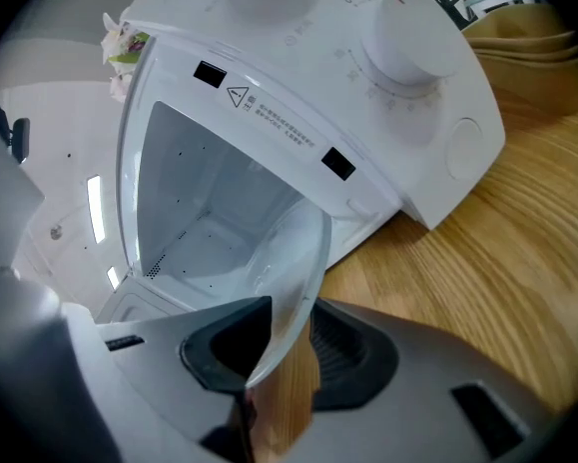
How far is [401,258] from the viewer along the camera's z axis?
0.337ft

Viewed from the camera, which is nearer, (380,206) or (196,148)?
(380,206)

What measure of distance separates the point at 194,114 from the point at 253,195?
300mm

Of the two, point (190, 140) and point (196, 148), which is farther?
point (196, 148)

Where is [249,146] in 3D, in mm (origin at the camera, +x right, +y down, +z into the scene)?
(-25, -53, 86)

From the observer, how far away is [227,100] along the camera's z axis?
0.225 ft

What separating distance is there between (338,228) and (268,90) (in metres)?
0.11

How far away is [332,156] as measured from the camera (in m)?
0.09

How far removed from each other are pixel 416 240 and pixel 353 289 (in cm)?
7.0

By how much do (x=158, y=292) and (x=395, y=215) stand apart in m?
0.36

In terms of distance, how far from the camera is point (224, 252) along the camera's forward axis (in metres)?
0.37

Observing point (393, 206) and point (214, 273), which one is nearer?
point (393, 206)

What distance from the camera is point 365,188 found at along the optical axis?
0.10m

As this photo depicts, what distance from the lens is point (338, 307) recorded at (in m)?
0.08

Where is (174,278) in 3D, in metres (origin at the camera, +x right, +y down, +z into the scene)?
(-0.218, 0.091, 0.243)

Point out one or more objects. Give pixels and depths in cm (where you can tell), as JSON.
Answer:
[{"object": "warning triangle", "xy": [236, 95], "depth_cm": 6.7}, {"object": "microwave", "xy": [425, 123]}]

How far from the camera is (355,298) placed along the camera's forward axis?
12.4 cm

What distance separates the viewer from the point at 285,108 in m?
0.07
